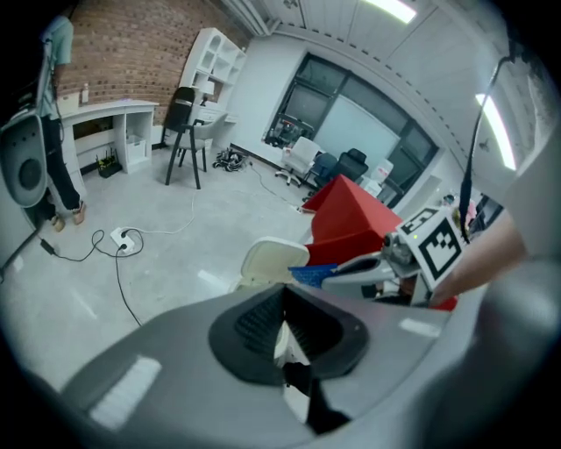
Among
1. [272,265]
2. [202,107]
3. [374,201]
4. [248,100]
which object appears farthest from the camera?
[248,100]

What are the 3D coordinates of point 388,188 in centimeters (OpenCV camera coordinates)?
(262.5, -74.3, 270.2)

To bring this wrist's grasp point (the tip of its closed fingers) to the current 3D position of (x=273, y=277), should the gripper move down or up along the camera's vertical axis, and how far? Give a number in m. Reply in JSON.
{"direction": "down", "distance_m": 0.169}

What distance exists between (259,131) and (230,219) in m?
2.19

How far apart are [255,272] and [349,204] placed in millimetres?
400

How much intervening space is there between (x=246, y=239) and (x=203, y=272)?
1.414ft

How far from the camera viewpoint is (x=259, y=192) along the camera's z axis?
68.09 inches

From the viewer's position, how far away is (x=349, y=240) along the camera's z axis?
29.0 cm

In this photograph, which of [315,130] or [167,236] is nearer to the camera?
[167,236]

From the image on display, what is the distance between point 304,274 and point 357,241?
0.15 m

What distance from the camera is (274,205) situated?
64.88 inches

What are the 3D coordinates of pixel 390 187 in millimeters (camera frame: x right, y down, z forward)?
(2638, -756, 2652)

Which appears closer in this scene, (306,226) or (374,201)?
(374,201)

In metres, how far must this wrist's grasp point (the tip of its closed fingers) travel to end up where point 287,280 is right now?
0.41

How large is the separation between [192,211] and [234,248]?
0.50m

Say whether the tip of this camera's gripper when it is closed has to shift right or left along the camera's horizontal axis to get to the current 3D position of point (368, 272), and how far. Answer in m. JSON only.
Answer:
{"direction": "right", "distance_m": 0.108}

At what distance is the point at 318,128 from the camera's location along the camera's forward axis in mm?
2409

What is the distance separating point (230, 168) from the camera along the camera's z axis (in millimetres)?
1822

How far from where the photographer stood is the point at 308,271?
0.682ft

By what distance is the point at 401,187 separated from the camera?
101.24 inches

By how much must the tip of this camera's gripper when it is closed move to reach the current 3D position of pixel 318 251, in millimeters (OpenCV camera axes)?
(93, 38, 242)

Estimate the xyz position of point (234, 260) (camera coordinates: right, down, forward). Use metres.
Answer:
(-0.340, 0.304, 0.885)

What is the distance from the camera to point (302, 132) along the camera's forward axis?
8.502ft

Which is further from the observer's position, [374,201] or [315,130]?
[315,130]

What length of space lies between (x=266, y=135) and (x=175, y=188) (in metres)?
2.23

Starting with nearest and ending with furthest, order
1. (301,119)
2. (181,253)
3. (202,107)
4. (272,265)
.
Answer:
(272,265) < (181,253) < (202,107) < (301,119)

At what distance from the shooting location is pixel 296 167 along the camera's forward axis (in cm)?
217.3
